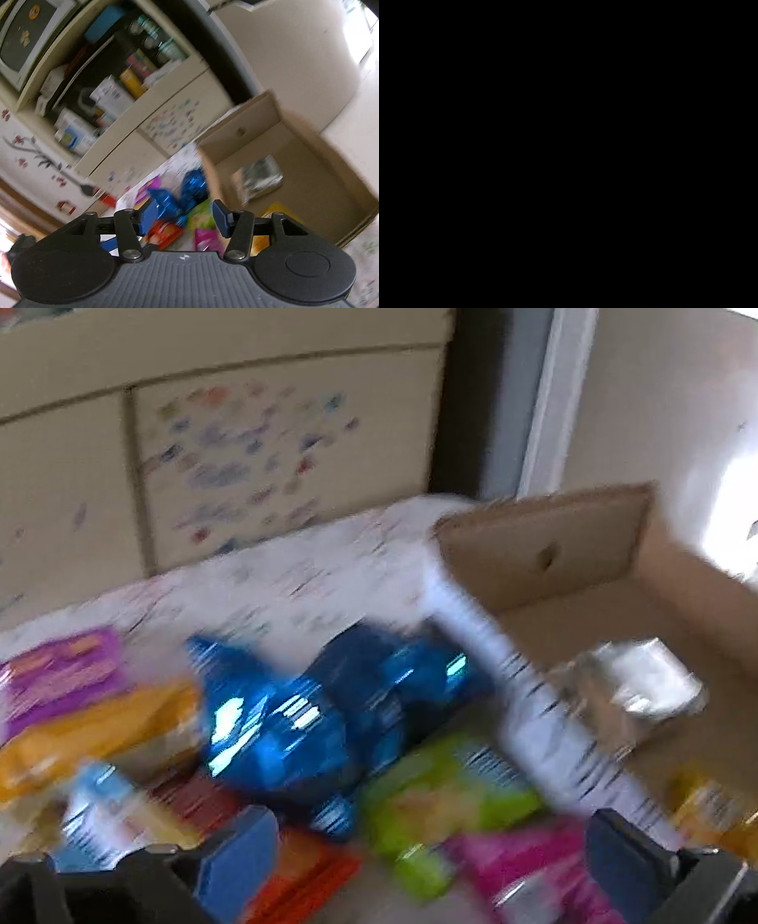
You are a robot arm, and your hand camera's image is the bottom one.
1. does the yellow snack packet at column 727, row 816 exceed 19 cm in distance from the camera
Yes.
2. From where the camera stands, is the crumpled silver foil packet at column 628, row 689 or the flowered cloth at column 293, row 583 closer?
crumpled silver foil packet
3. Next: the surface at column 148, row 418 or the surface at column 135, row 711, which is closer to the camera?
surface at column 135, row 711
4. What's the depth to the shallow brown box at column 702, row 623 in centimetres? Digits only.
38.8
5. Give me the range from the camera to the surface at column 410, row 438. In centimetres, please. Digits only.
51.0
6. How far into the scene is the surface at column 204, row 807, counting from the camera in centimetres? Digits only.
23.8
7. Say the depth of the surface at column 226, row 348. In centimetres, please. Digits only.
37.4
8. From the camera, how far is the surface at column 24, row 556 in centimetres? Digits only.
36.3
